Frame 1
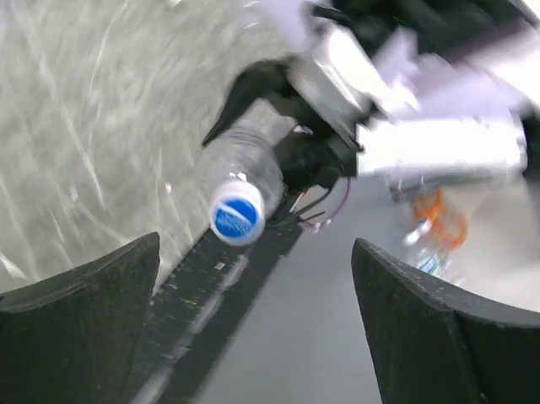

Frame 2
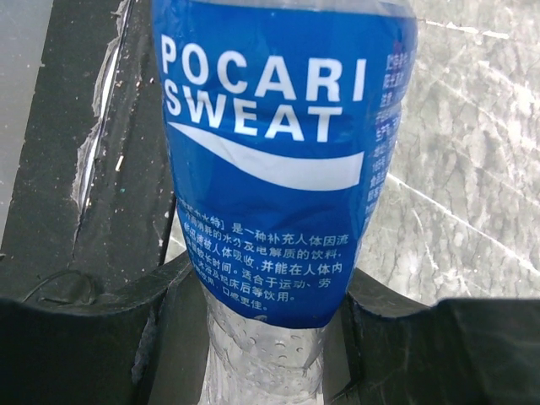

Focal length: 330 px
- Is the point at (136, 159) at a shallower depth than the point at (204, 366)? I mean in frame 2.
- No.
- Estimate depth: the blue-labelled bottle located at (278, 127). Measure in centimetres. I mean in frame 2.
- Around 5.3 centimetres.
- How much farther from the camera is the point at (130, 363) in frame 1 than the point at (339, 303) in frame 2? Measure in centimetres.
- 4.2 centimetres.
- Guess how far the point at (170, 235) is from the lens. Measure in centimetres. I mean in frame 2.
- Around 24.0 centimetres.
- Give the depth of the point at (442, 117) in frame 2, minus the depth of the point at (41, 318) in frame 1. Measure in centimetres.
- 16.8 centimetres.
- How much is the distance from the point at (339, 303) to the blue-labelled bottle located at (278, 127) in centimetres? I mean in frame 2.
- Around 4.6 centimetres.
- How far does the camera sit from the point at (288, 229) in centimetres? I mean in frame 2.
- Around 6.2 centimetres.
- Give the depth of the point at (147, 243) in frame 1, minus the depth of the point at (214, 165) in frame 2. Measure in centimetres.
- 7.6 centimetres.
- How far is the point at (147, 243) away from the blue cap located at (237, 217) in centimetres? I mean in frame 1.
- Around 5.5 centimetres.
